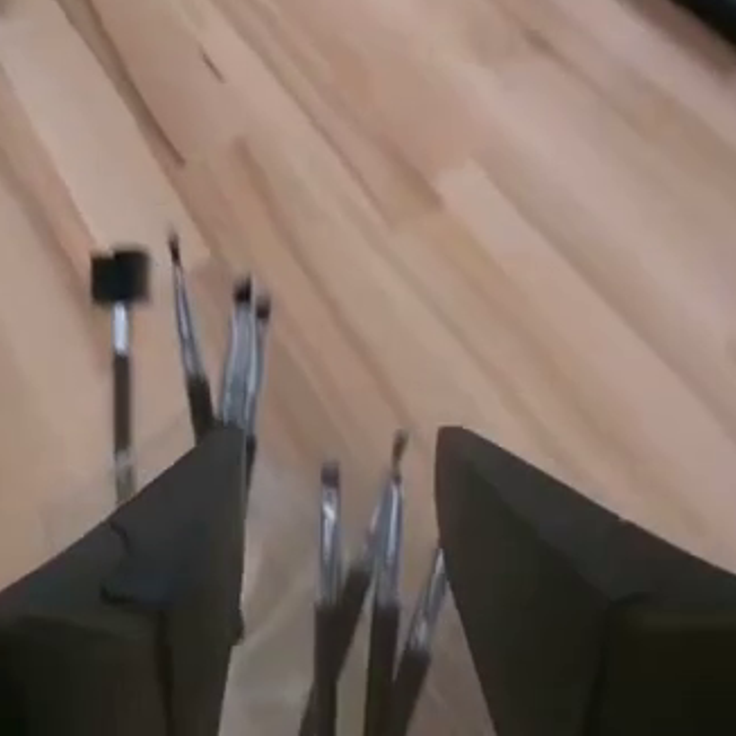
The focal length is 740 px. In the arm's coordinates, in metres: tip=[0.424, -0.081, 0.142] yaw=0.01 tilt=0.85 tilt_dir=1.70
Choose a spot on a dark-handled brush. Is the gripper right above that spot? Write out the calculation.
Dark-handled brush: pixel (125, 265)
Where the gripper would land: (372, 604)
Offset right in the picture ≈ -0.098 m
Offset up in the picture ≈ 0.138 m
Picture right, in the arm's axes = (cos(yaw), sin(yaw)) = (cos(0.01), sin(0.01)) = (1.000, 0.010)
Picture up, in the arm's axes = (-sin(yaw), cos(yaw)) = (-0.010, 1.000)
Move = offset right × picture right + offset up × picture up = -0.098 × (1.000, 0.010) + 0.138 × (-0.010, 1.000) = (-0.099, 0.137) m
New position = tip + move = (0.424, -0.081) + (-0.099, 0.137) = (0.325, 0.056) m
Distance to move = √((-0.099)² + 0.137²) = 0.169 m
Lined up (within 0.02 m)? 0.169 ≥ 0.02, so no
